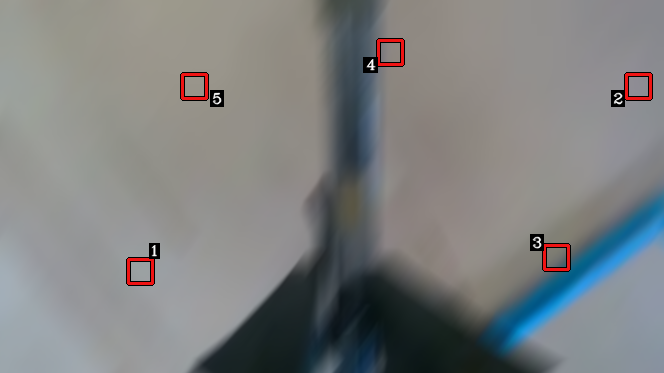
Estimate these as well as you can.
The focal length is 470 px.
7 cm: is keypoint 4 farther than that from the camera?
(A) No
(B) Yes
(B)
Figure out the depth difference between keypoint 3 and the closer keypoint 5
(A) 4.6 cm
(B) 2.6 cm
(B)
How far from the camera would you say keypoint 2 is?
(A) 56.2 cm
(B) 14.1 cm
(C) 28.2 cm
(B)
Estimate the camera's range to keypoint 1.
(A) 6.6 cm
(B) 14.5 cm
(B)
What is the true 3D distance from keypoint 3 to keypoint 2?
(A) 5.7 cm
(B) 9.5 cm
(A)
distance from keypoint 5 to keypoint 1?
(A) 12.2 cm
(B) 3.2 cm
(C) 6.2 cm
(C)
